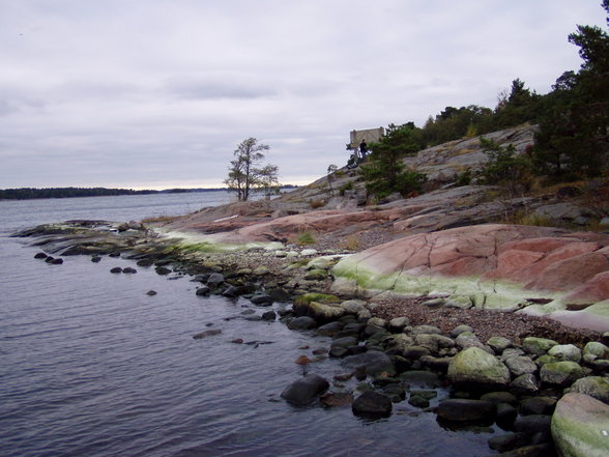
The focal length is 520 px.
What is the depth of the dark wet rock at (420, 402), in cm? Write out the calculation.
Endpoints: (409, 399), (429, 403)
Actual span ≈ 34.5 cm
Apparent span = √((429 - 409)² + (403 - 399)²) = 20 px
Distance = focal length × actual span / apparent span = 520 × 34.5 / 20 = 897.0 cm
